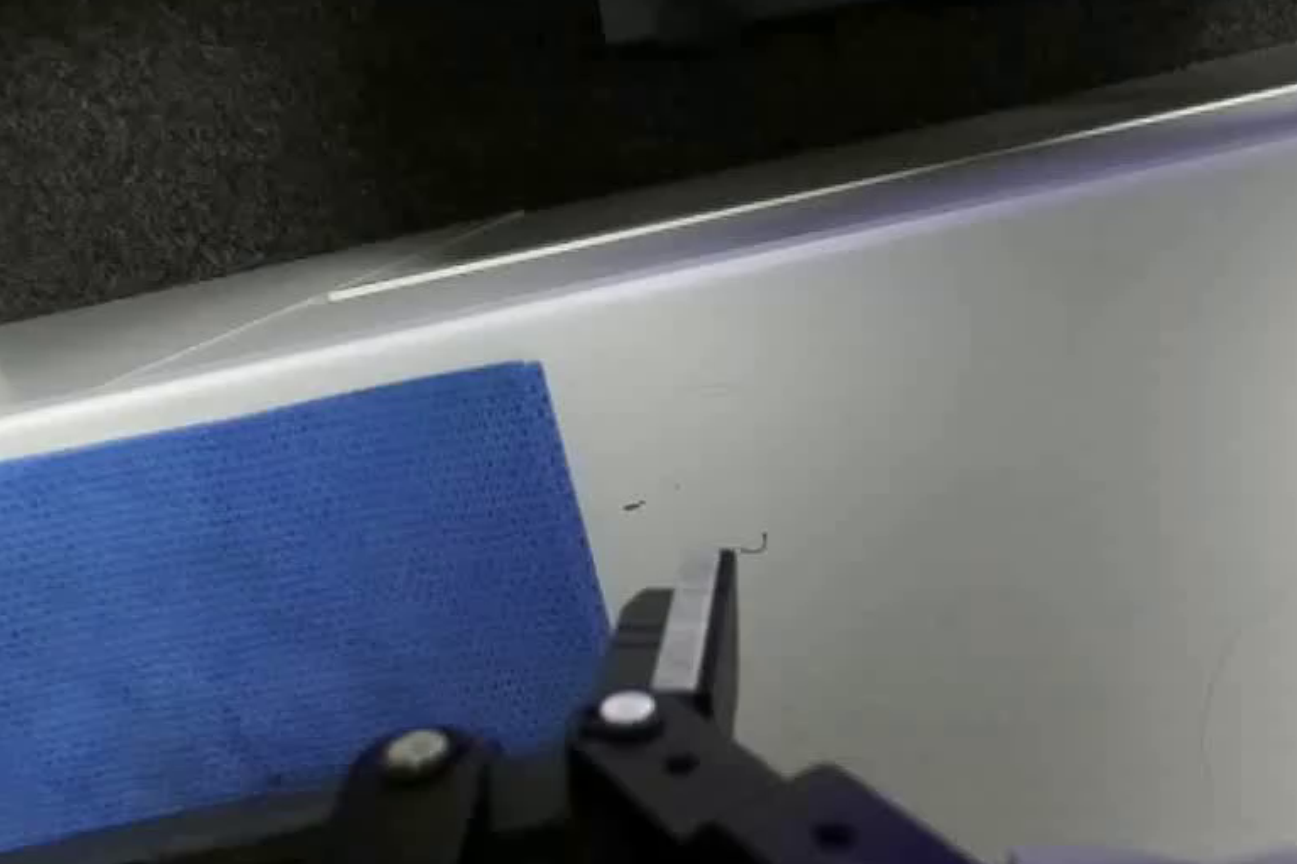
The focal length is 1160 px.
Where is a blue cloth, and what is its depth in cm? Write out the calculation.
Pixel: (176, 572)
Endpoints: (116, 442), (209, 804)
Size in pixels = sqrt((209 - 116)**2 + (804 - 442)**2) = 374 px
Actual size ~ 11.3 cm
Distance = focal length * actual size / size in pixels = 1160 * 11.3 / 374 = 35.0 cm
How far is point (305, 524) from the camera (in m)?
0.323
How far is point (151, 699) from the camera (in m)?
0.337
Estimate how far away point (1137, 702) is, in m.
0.348
